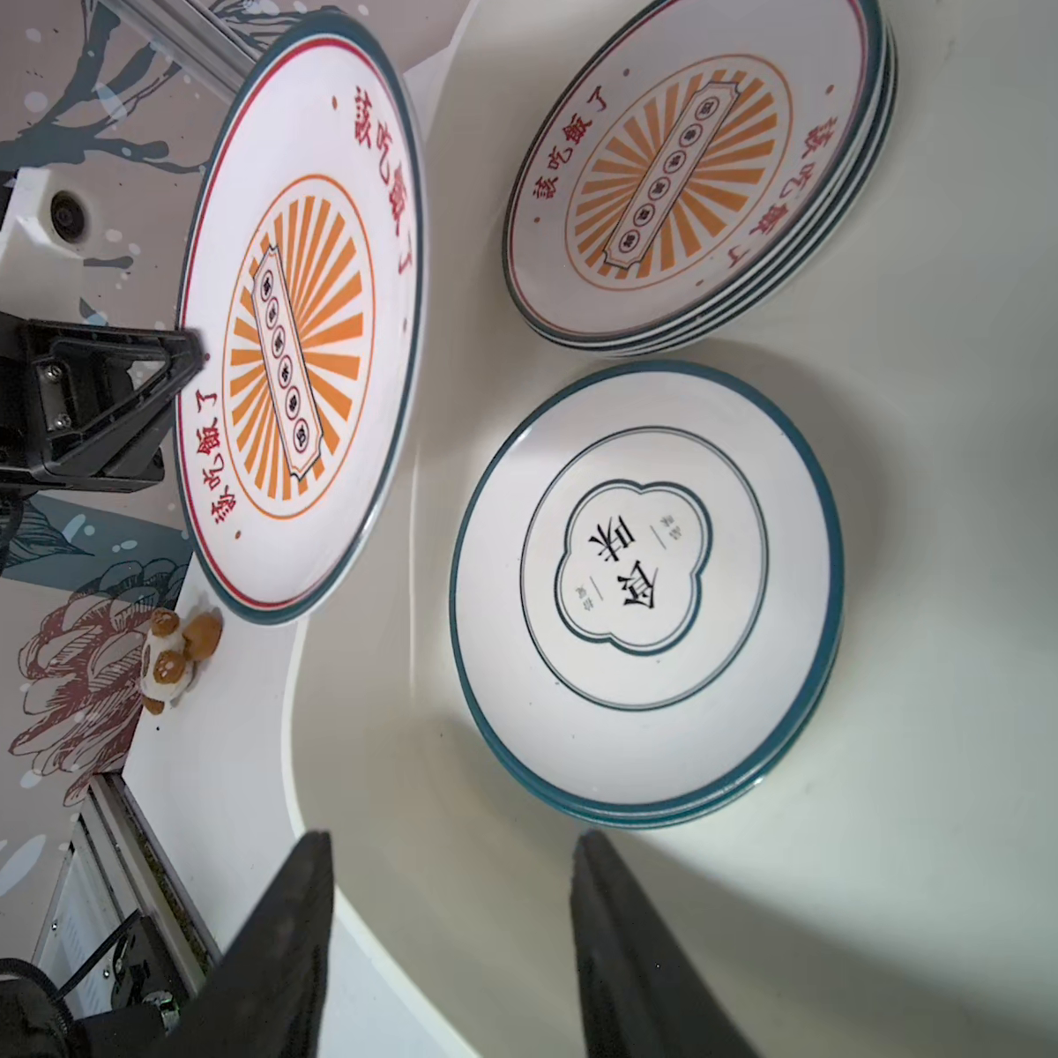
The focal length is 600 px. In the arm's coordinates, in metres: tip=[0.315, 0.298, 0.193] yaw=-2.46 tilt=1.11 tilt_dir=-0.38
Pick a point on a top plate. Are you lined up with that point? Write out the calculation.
Top plate: pixel (304, 266)
Going straight down, the gripper lands at: (787, 829)
Error right in the picture ≈ -0.068 m
Error up in the picture ≈ 0.167 m
Picture right, in the arm's axes = (cos(yaw), sin(yaw)) = (cos(-2.46), sin(-2.46)) = (-0.777, -0.630)
Picture up, in the arm's axes = (-sin(yaw), cos(yaw)) = (0.630, -0.777)
Move = error right × picture right + error up × picture up = -0.068 × (-0.777, -0.630) + 0.167 × (0.630, -0.777) = (0.158, -0.087) m
Target = tip + move = (0.315, 0.298) + (0.158, -0.087) = (0.473, 0.211) m
Distance to move = √(0.158² + (-0.087)²) = 0.180 m
Lined up (within 0.02 m)? 0.180 ≥ 0.02, so no
